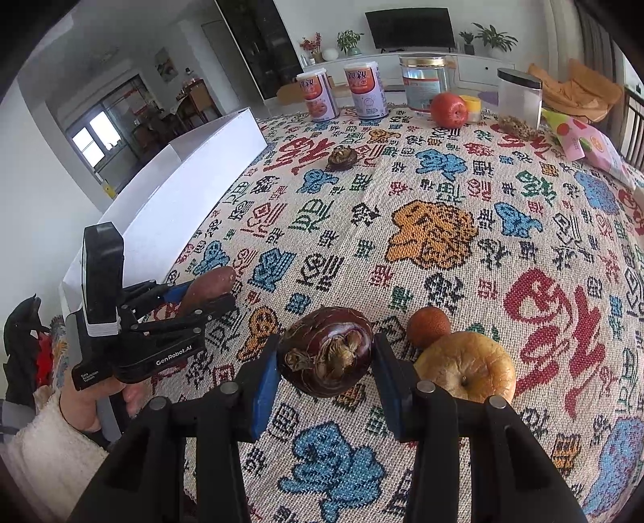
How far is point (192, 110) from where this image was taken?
9.930 ft

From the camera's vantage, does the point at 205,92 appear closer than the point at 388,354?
No

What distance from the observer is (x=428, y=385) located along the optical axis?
0.071 meters

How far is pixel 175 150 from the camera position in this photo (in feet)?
1.700

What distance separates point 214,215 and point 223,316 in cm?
20.0

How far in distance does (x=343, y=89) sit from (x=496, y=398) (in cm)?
281.1

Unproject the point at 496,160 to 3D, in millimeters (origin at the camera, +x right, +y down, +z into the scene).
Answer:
(237, -160, 254)

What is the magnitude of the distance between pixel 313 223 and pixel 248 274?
0.305 feet

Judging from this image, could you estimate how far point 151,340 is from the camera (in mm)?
148

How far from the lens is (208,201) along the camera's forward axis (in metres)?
0.365

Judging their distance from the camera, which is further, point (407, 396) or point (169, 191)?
point (169, 191)

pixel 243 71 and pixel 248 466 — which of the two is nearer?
pixel 248 466

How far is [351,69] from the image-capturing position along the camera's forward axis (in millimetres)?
323

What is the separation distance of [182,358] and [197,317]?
42 millimetres

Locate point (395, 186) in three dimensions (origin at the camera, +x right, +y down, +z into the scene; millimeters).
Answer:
(83, -107, 273)

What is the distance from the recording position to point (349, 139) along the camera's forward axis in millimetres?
376

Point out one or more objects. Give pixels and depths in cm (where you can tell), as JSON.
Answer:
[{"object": "clear jar", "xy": [519, 96]}, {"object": "dark brown round fruit", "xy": [327, 355], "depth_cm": 9.6}, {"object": "wrinkled yellow fruit", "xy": [467, 371], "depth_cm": 10.7}, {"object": "metal tin", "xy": [424, 84], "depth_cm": 30.2}, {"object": "red apple", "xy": [449, 109], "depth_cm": 28.8}, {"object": "cream sleeve", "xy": [48, 438]}]

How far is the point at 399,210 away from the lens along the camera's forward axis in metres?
0.250
